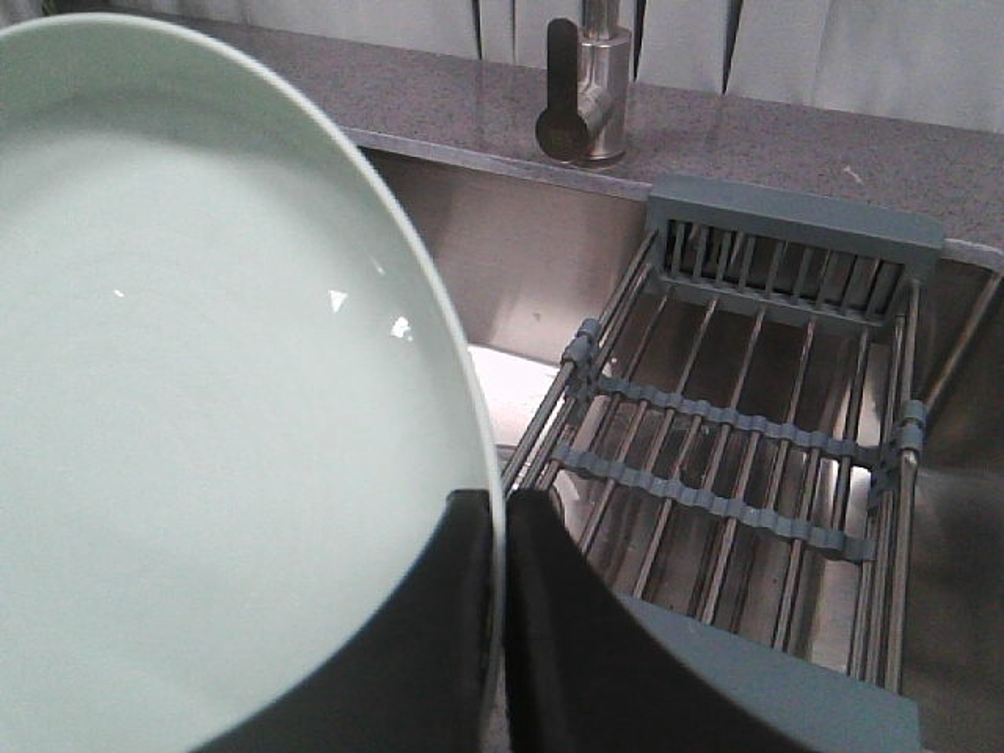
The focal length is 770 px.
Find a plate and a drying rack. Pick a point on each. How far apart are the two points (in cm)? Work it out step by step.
Plate: at (242, 411), depth ≈ 15.1 cm
Drying rack: at (723, 440), depth ≈ 48.7 cm
Offset in the image plane ≈ 19.5 cm
Depth offset = 48.7 − 15.1 = 33.6 cm
Total distance = √(offset in the image plane² + depth offset²) = √(19.5² + 33.6²) = 38.8 cm
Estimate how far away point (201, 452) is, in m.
0.15
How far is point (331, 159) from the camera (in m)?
0.14
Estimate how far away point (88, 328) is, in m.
0.16
